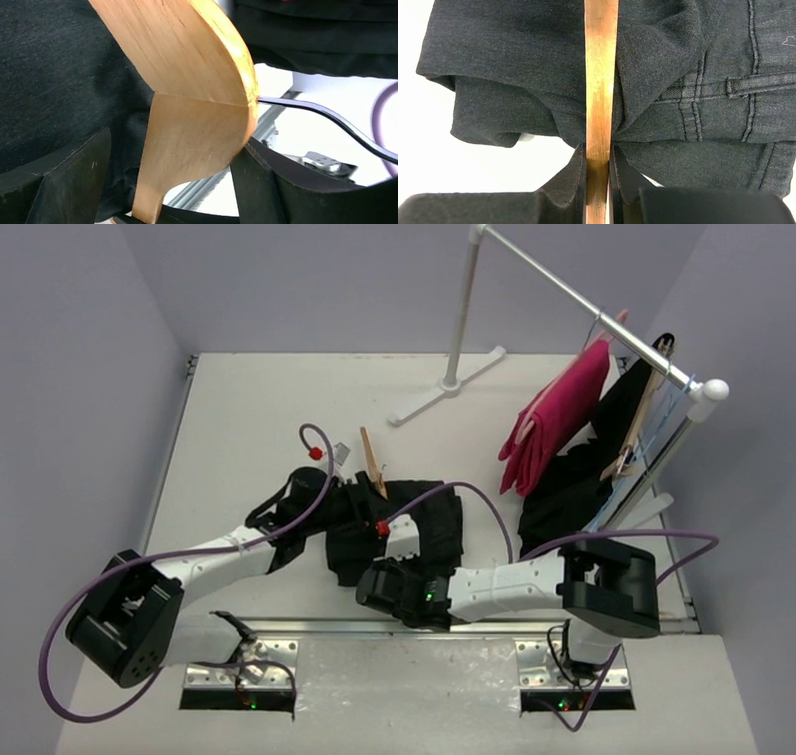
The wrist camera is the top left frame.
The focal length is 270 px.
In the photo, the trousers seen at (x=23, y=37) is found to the left of the gripper.
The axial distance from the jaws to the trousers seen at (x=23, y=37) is 5.3cm.
